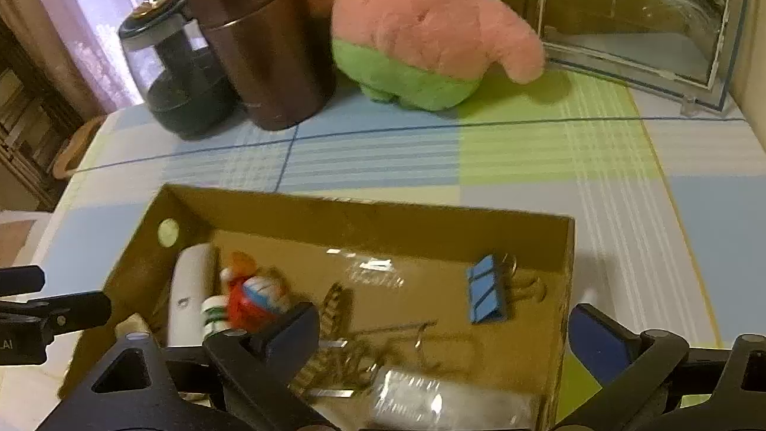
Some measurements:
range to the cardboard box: 32.1 centimetres
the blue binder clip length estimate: 4.3 centimetres
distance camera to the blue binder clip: 27.9 centimetres
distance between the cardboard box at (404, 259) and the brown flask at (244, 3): 27.2 centimetres
